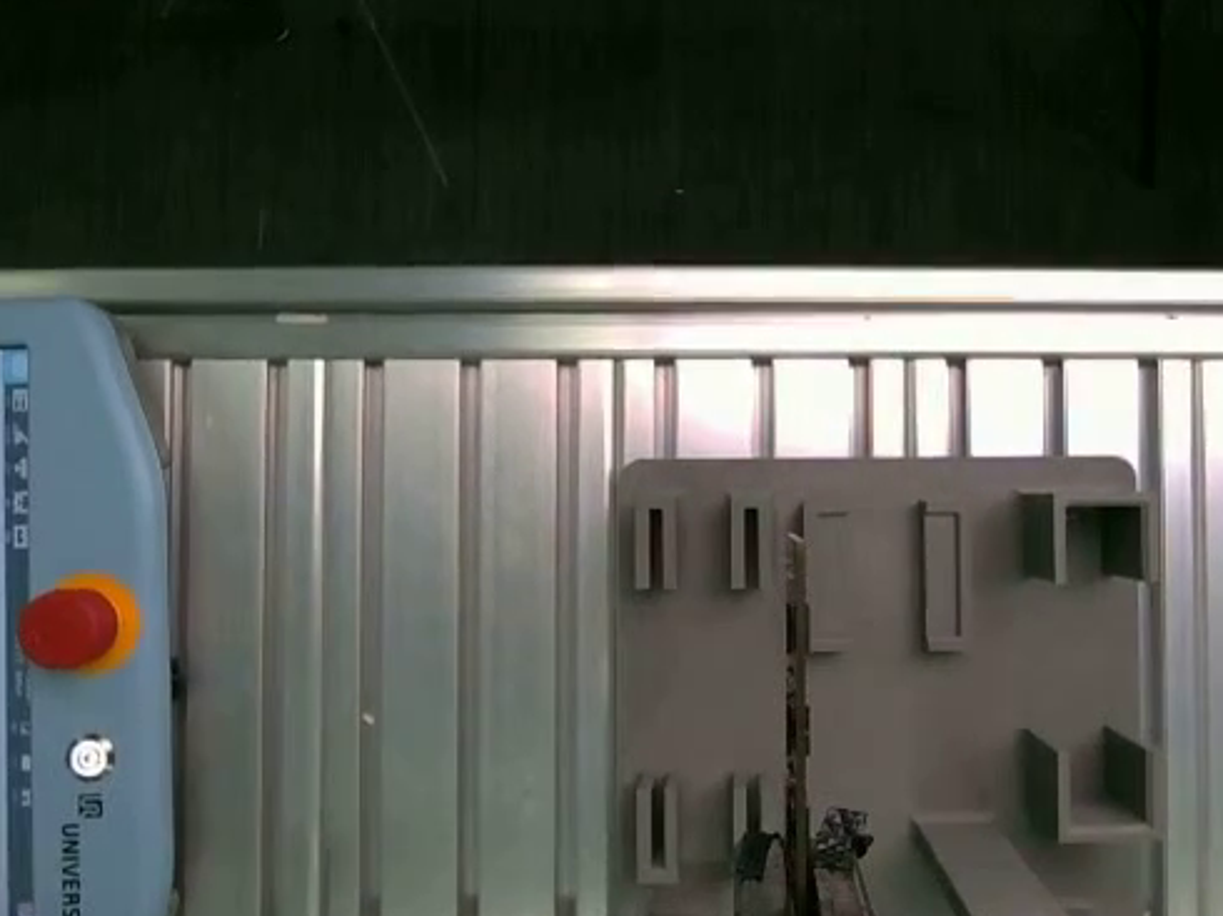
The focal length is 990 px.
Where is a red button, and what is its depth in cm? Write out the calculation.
Pixel: (66, 625)
Endpoints: (68, 590), (68, 670)
Size in pixels = 670 − 590 = 80 px
True size ≈ 2.8 cm
Depth = focal length × true size / size in pixels = 990 × 2.8 / 80 = 34.6 cm
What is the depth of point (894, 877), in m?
0.391
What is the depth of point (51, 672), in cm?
36.3
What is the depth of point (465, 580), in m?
0.398
